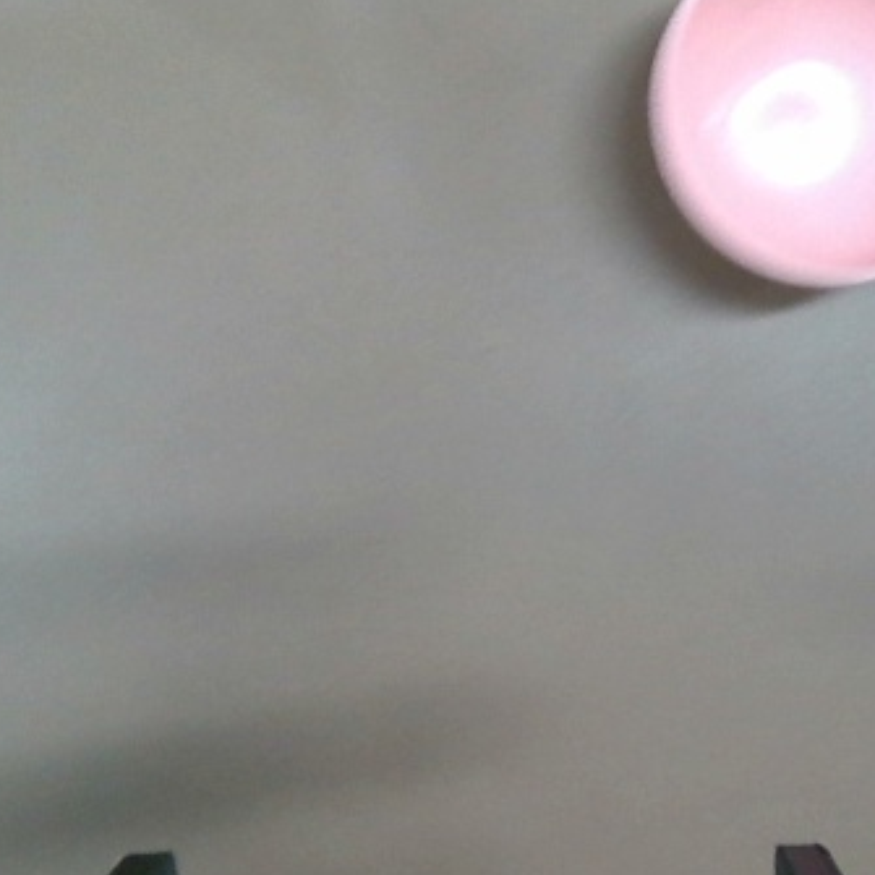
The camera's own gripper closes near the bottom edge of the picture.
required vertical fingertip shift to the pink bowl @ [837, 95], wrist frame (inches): 7.5 up
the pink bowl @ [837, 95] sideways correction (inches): 5.1 to the right
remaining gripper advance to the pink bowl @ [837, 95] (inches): 10.4
